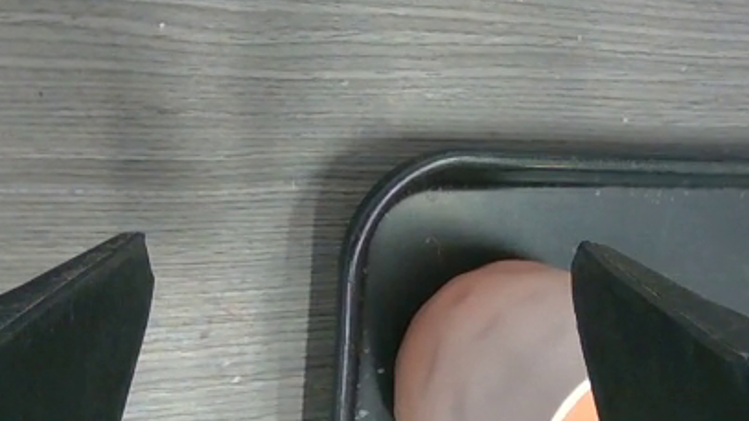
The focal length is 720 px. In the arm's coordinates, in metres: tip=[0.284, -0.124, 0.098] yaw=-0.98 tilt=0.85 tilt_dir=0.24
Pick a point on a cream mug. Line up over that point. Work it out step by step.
Cream mug: pixel (494, 401)
Spot straight below the gripper: (264, 197)
Gap right in the picture: about 0.045 m
Gap up in the picture: about -0.046 m
Picture right, in the arm's axes = (cos(yaw), sin(yaw)) = (cos(-0.98), sin(-0.98)) = (0.557, -0.830)
Picture up, in the arm's axes = (-sin(yaw), cos(yaw)) = (0.830, 0.557)
Move = gap right * picture right + gap up * picture up = 0.045 * (0.557, -0.830) + (-0.046) * (0.830, 0.557) = (-0.013, -0.063) m
New position = tip + move = (0.284, -0.124) + (-0.013, -0.063) = (0.271, -0.187) m
Length of the move = sqrt((-0.013)^2 + (-0.063)^2) = 0.064 m
Lined up before moving (within 0.02 m)? 0.064 >= 0.02, so no
